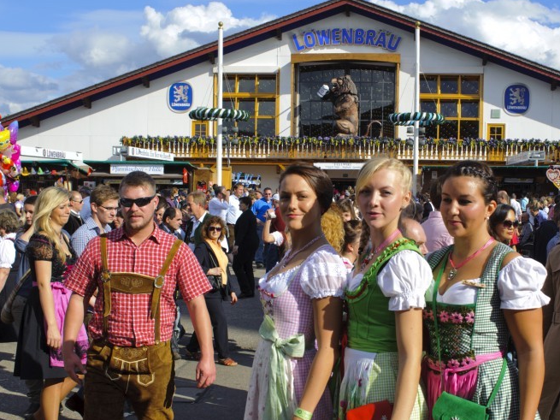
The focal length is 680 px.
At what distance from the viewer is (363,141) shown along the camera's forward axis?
28.5 meters

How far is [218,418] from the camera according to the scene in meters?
5.48

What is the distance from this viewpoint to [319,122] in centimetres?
3062

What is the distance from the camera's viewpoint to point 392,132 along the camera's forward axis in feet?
97.9

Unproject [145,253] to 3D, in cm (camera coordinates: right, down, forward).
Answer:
(-69, 23, 358)

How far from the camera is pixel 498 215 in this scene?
5.45 metres

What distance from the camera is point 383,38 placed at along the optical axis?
97.4ft

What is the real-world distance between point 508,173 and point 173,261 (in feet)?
80.3

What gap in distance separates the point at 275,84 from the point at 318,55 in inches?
91.7

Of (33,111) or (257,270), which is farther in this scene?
(33,111)

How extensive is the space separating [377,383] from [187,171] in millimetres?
23041

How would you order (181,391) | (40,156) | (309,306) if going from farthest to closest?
1. (40,156)
2. (181,391)
3. (309,306)

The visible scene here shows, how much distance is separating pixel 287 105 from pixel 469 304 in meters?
28.5

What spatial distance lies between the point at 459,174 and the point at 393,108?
91.6ft

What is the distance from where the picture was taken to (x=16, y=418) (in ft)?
18.1

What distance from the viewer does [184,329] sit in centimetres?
863

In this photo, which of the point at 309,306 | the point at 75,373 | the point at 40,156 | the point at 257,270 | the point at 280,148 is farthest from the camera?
the point at 280,148

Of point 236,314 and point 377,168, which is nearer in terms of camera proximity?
point 377,168

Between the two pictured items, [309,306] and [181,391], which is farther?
[181,391]

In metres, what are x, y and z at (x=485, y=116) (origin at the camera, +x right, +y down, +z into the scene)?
(8.96, -4.09, 29.17)

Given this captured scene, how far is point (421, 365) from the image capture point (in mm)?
2649

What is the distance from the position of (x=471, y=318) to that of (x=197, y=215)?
263 inches

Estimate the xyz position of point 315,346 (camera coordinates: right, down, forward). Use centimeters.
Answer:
(15, 59, 291)
